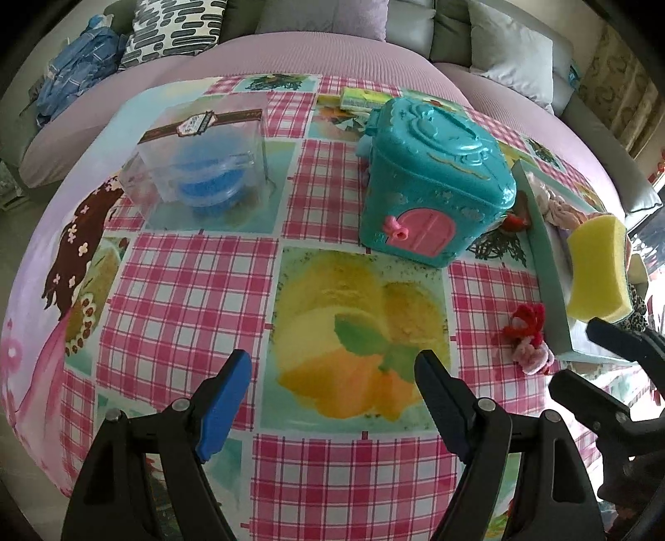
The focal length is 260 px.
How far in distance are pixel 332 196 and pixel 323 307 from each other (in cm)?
9.1

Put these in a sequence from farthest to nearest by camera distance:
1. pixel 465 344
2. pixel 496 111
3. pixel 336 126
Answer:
pixel 496 111
pixel 336 126
pixel 465 344

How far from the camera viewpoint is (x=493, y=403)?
6.9cm

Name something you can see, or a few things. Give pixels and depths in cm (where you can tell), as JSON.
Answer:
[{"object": "clear box", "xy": [204, 154]}, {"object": "checked tablecloth", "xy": [187, 291], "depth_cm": 14.7}]

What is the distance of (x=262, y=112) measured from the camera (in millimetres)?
138

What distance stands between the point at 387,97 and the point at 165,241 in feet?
0.923

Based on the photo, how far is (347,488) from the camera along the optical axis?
0.109 metres

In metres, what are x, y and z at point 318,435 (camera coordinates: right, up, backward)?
(-0.007, -0.081, -0.122)

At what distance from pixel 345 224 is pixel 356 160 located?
3.12 inches

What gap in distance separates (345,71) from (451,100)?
21.0 centimetres

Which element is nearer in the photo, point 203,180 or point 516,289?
point 203,180

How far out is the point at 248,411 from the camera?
0.123 meters

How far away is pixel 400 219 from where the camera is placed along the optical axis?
0.435ft

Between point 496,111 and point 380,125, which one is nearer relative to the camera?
point 380,125

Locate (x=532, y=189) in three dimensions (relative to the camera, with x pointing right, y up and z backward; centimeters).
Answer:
(22.5, 10.9, -20.4)

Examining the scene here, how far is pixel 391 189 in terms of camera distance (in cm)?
11.6

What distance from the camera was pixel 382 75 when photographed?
13.54 inches

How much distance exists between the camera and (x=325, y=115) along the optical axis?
0.240 meters
